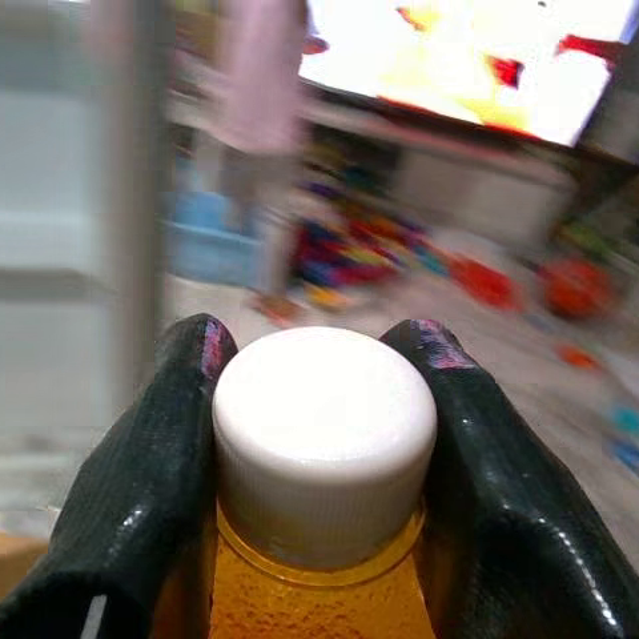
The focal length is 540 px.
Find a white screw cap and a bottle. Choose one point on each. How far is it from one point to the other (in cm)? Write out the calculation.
White screw cap: pixel (324, 425), depth ≈ 6.4 cm
Bottle: pixel (320, 558), depth ≈ 6.8 cm
Offset across the image ≈ 1.8 cm
Depth offset = 6.8 - 6.4 = 0.4 cm
Distance = sqrt(offset across the image^2 + depth offset^2) = sqrt(1.8^2 + 0.4^2) = 1.8 cm
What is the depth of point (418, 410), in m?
0.067
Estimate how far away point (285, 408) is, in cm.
6.7
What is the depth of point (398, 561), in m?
0.069
